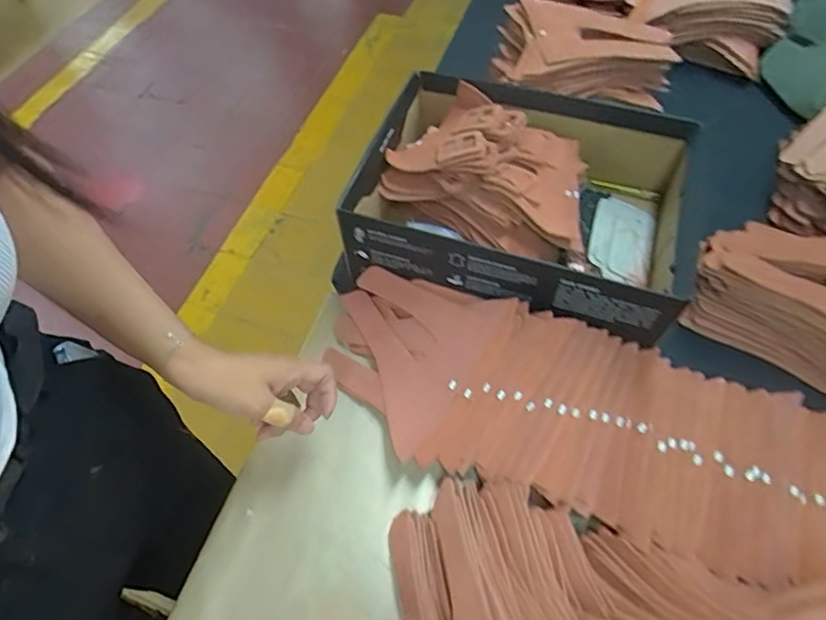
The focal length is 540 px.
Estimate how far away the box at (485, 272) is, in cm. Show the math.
Endpoints: (351, 175), (677, 236)
Physical size ≈ 36.4 cm
Apparent size = √((677 - 351)² + (236 - 175)²) = 332 px
Depth = focal length · physical size / apparent size = 540 · 36.4 / 332 = 59.2 cm
